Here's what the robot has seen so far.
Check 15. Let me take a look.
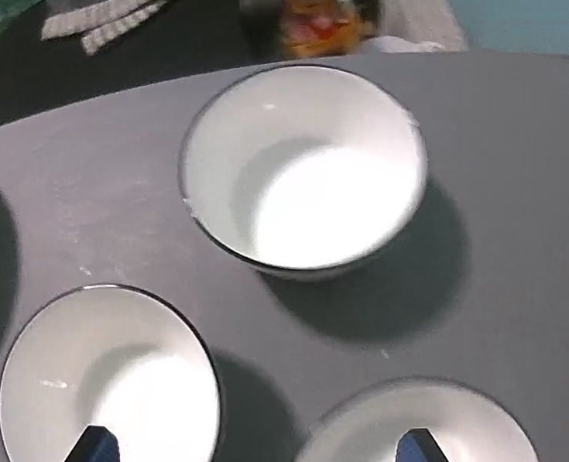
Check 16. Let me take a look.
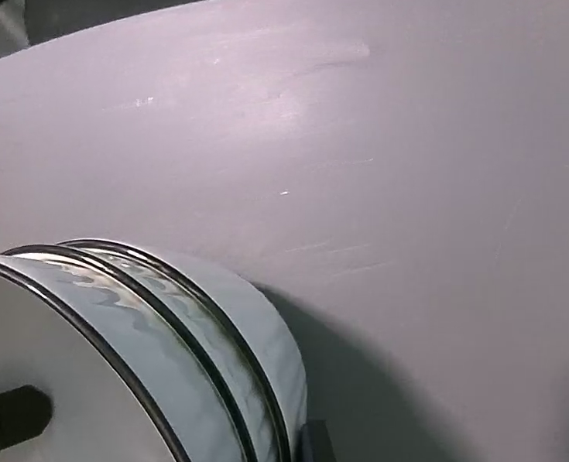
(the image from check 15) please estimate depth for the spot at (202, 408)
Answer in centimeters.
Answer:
around 20.8 cm
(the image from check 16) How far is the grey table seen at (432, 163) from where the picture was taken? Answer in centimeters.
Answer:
around 15.4 cm
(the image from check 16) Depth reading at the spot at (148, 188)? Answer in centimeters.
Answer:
around 19.1 cm
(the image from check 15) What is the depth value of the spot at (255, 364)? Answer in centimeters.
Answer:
around 23.1 cm
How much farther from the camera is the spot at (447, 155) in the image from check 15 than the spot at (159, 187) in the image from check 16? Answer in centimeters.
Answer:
8.0 cm
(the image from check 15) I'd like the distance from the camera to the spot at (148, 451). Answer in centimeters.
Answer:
around 20.6 cm
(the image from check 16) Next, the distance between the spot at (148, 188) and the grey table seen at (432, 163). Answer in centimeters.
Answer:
around 11.1 cm
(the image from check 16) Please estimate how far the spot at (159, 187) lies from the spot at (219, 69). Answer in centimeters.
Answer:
around 5.3 cm
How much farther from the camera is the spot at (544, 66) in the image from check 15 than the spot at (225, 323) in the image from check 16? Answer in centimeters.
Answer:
19.2 cm
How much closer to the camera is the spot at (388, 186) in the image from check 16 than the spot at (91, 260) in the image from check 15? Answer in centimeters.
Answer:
10.1 cm
